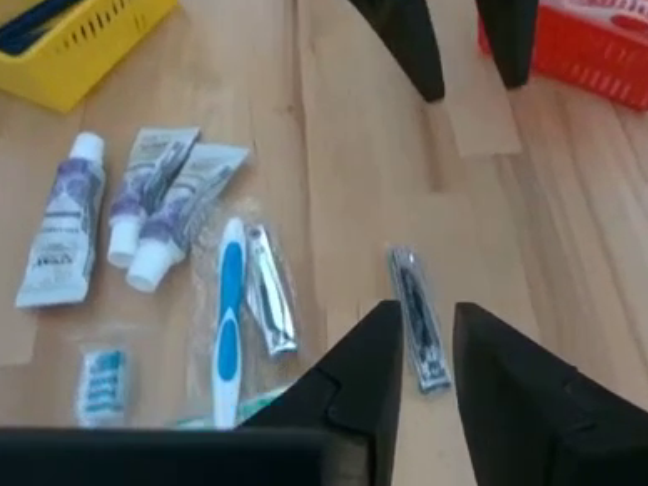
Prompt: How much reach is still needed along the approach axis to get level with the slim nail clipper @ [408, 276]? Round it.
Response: Approximately 17 centimetres

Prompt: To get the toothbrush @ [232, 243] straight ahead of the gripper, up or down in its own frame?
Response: Down

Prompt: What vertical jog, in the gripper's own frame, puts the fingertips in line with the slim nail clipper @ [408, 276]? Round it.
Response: Down: 7 centimetres

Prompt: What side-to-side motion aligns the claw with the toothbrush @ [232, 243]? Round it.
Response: Left: 9 centimetres

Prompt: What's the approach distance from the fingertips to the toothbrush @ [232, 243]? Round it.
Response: Approximately 17 centimetres

